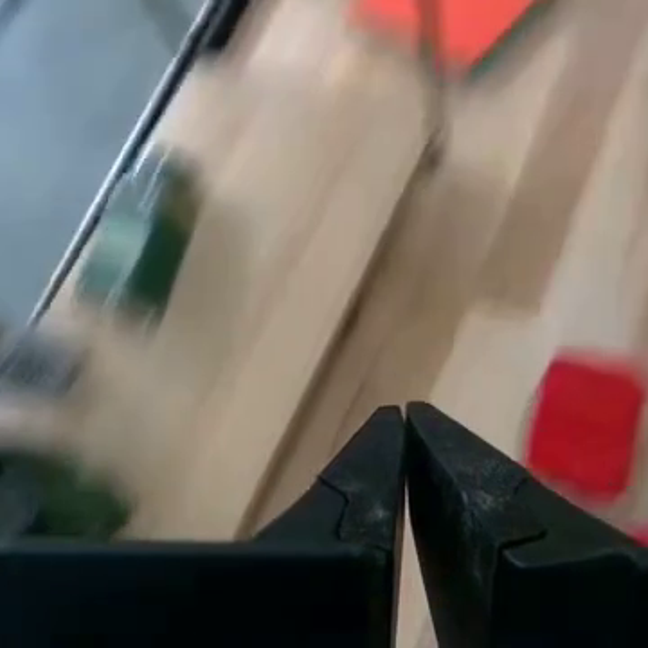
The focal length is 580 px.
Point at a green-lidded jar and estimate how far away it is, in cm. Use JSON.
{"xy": [128, 276], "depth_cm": 36.0}
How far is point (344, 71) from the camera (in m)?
0.464
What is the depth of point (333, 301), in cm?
36.1
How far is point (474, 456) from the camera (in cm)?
7.9
